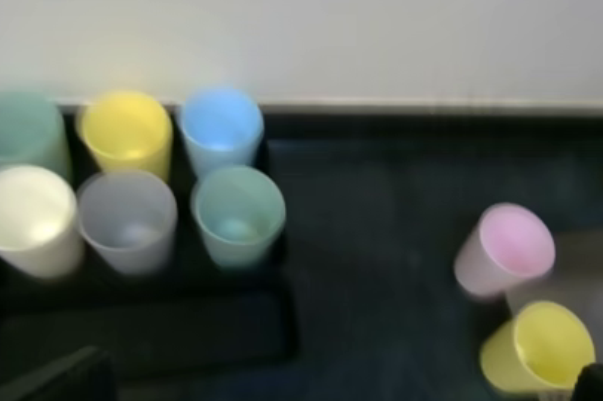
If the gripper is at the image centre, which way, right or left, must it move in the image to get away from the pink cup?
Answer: Left.
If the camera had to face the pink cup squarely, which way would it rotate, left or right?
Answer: Right.
